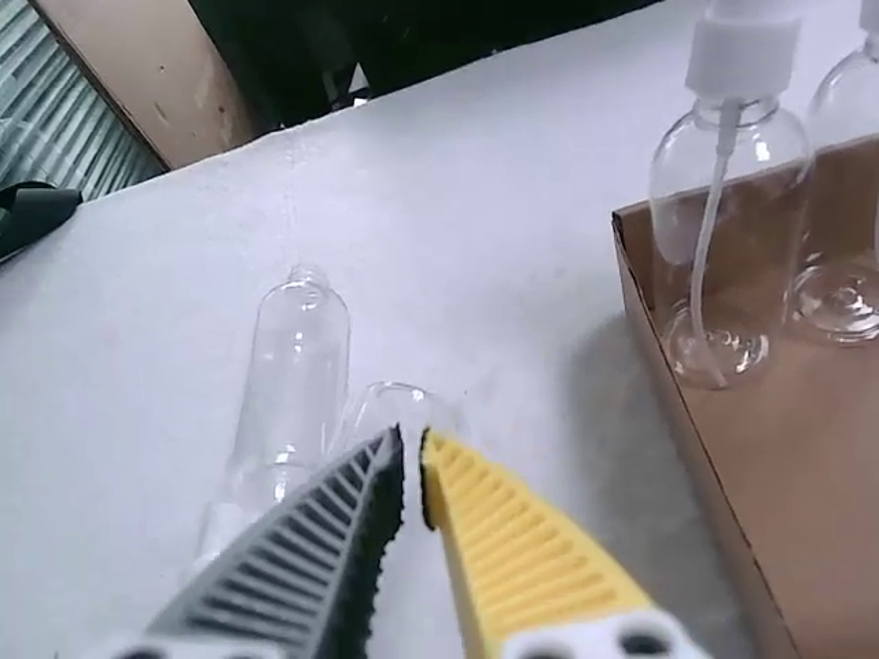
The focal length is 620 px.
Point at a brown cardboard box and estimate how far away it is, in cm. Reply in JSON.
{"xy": [151, 58], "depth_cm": 99.9}
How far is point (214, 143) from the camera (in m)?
1.138
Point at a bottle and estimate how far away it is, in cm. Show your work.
Position in the image: (731, 172)
Endpoints: (650, 194), (806, 194)
Span in the image = 806 − 650 = 156 px
Actual span ≈ 4.3 cm
Depth = focal length × actual span ÷ span in the image = 620 × 4.3 ÷ 156 = 17.1 cm
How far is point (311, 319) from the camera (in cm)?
30.4
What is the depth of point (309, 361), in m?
0.286
